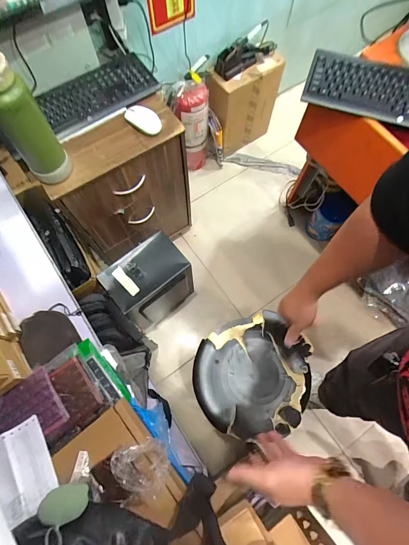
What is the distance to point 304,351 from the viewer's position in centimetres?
82.9

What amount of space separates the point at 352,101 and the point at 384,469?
1.230m

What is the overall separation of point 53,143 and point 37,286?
340 mm

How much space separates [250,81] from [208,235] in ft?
2.130

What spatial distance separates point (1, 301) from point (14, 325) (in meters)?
0.066

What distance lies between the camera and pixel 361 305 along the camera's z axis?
47.93 inches

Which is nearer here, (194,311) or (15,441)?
(15,441)

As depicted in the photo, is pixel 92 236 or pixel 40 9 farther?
pixel 92 236

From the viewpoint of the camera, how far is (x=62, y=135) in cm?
79.4

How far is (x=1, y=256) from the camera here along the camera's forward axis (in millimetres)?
745

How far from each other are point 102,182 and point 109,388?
51.9cm

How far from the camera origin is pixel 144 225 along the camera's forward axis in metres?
1.180

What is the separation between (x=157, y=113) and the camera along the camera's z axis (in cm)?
80.0

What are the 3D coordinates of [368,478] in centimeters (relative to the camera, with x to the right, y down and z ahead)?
(62.3, 78.4, 116.9)

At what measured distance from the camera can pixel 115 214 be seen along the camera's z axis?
99.0 centimetres

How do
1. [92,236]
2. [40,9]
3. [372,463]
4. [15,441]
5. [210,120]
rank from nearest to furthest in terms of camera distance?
1. [15,441]
2. [40,9]
3. [92,236]
4. [372,463]
5. [210,120]

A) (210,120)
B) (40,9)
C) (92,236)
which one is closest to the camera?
(40,9)

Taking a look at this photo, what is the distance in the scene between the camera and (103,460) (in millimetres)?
516

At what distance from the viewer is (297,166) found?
147.9 centimetres

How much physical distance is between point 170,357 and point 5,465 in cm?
78.5

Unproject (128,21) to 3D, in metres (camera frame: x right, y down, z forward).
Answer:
(-0.222, -0.738, 0.903)

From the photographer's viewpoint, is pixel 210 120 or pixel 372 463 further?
pixel 210 120

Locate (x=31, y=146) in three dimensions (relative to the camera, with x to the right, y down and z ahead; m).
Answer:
(-0.377, -0.274, 0.669)
